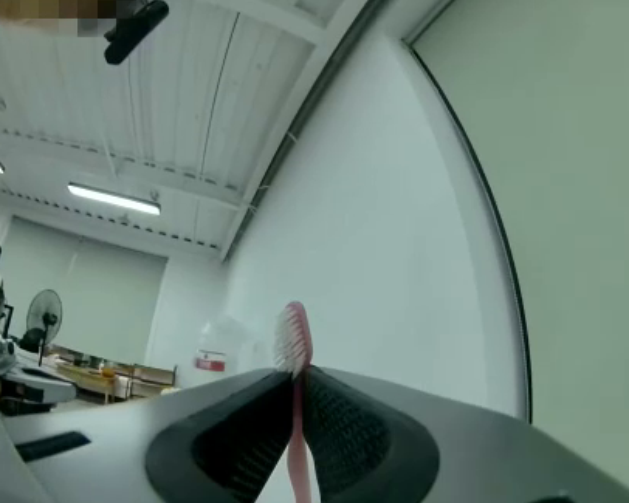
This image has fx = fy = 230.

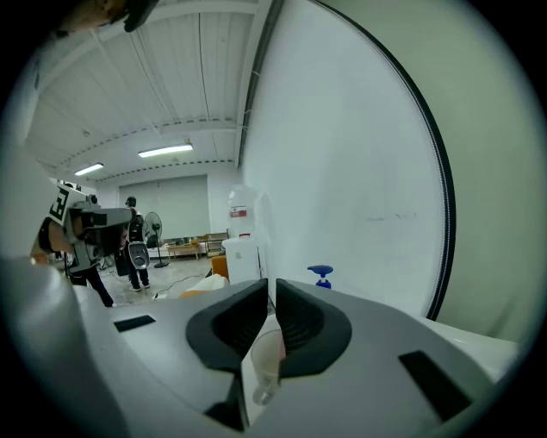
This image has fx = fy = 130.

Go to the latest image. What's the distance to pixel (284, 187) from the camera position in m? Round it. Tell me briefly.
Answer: Measured from the camera, pixel (284, 187) is 0.8 metres away.
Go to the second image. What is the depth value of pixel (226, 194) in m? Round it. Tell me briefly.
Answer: From the lens, pixel (226, 194) is about 3.8 metres away.
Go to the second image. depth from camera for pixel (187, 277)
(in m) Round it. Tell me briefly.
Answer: The distance between the lens and pixel (187, 277) is 2.2 metres.
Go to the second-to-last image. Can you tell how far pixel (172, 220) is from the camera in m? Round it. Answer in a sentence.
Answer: Seen from the camera, pixel (172, 220) lies at a depth of 3.2 metres.
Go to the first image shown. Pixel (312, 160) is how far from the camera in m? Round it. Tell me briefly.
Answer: The image puts pixel (312, 160) at a depth of 1.3 metres.
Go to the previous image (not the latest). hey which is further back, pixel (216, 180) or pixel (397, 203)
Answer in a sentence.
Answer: From the camera's viewpoint, the farther of pixel (216, 180) and pixel (397, 203) is pixel (216, 180).
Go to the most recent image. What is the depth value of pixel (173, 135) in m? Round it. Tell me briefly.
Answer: Pixel (173, 135) is at a depth of 1.9 metres.
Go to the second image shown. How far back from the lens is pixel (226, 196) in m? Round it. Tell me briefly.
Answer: Pixel (226, 196) has a depth from the camera of 3.8 metres.
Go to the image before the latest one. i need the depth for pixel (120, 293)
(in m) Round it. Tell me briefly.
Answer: The depth of pixel (120, 293) is 3.1 metres.
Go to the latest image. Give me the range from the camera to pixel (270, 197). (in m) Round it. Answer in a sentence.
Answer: Relative to the camera, pixel (270, 197) sits at a depth of 1.0 metres.
